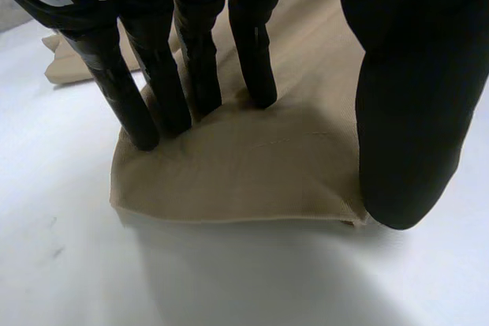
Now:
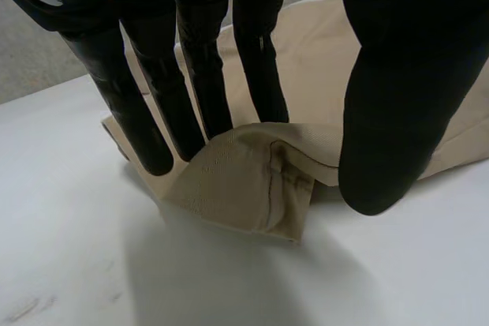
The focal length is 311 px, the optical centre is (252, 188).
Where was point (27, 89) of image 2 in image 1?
out of view
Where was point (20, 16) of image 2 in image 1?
out of view
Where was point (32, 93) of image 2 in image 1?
out of view
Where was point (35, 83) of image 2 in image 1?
out of view
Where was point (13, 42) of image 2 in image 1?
out of view
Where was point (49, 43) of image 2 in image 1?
out of view
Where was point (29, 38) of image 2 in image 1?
out of view
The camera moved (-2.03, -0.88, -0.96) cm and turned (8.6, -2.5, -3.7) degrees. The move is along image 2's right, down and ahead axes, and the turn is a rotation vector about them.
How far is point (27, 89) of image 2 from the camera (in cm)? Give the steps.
Same point in image 1: out of view, so can't triangulate
Estimated depth ~ 58.2 cm
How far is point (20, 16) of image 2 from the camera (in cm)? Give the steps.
Same point in image 1: out of view, so can't triangulate
Estimated depth ~ 53.0 cm
